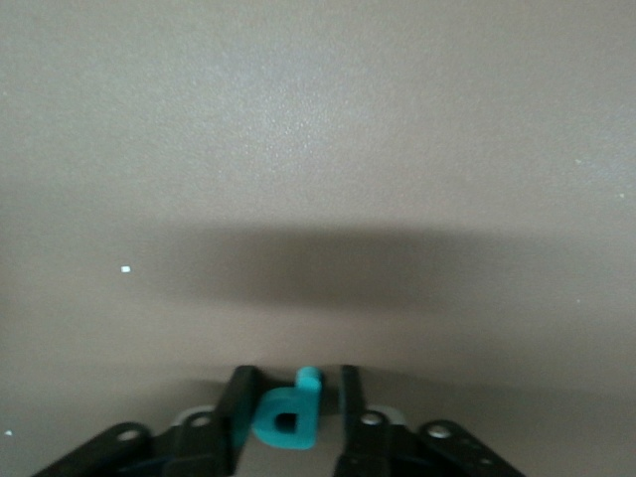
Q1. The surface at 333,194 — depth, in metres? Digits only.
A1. 0.145

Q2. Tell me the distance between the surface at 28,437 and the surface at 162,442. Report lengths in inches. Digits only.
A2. 3.5

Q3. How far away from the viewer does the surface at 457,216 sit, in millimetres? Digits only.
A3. 147

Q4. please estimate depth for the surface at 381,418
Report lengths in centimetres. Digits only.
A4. 11.6

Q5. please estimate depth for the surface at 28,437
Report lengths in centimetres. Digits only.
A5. 15.7

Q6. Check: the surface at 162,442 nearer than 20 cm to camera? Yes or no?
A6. yes

